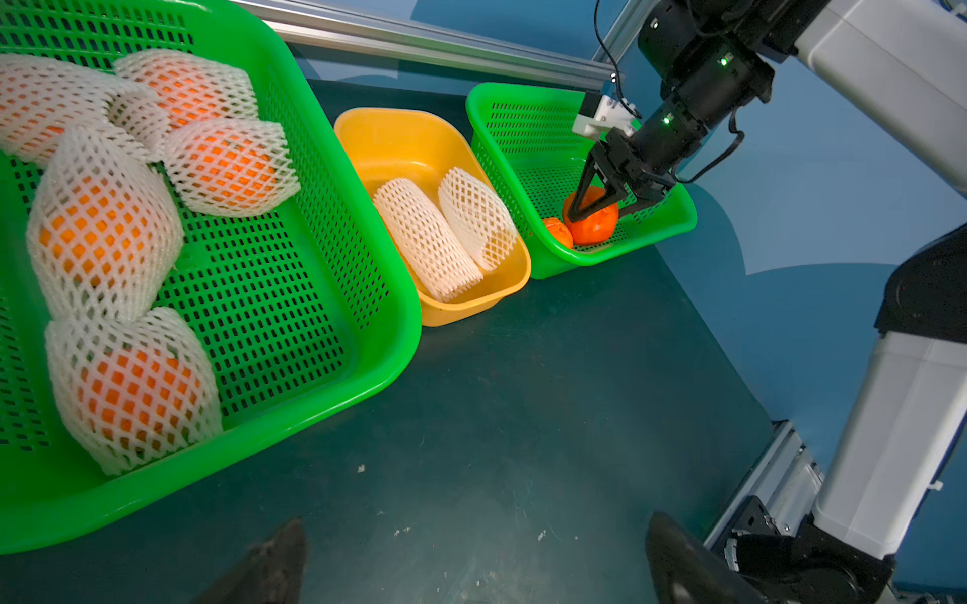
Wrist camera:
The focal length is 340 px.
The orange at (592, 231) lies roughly 16.2 inches from the fingertips.
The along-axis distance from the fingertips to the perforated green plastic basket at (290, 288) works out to 9.2 inches.
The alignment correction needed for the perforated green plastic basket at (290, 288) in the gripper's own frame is 6.9 inches left and 1.1 inches down.
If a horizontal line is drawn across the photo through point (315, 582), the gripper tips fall above it.
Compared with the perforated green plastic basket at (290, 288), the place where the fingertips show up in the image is lower.
